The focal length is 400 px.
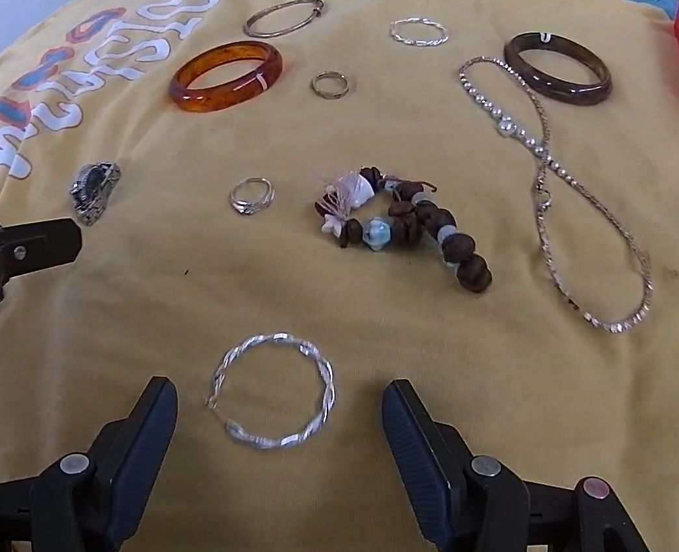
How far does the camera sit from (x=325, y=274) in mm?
144

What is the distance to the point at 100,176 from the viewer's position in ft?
0.603

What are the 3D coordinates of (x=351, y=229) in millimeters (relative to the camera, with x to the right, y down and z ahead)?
(5, -17, 148)

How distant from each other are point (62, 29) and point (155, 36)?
0.972 feet

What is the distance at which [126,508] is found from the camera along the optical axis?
62 mm

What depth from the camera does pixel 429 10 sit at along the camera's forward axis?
253 millimetres

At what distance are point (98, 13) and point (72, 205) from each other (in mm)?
417

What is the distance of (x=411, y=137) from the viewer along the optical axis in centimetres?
18.0

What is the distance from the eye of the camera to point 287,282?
143mm

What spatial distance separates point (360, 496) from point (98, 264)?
140mm

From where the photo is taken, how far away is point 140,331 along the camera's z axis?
0.135 m

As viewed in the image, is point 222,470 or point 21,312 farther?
point 21,312

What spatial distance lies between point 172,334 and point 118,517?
0.083 m

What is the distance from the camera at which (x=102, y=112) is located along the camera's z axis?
0.728 feet

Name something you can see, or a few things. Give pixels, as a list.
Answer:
- beaded bracelet (404, 224)
- small ring (251, 194)
- twisted silver bracelet (276, 397)
- brown bangle (559, 69)
- silver chain (559, 189)

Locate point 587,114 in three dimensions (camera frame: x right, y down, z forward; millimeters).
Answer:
(143, -90, 184)

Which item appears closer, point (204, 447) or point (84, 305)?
point (204, 447)

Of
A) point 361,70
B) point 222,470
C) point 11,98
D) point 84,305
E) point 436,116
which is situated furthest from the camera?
point 11,98
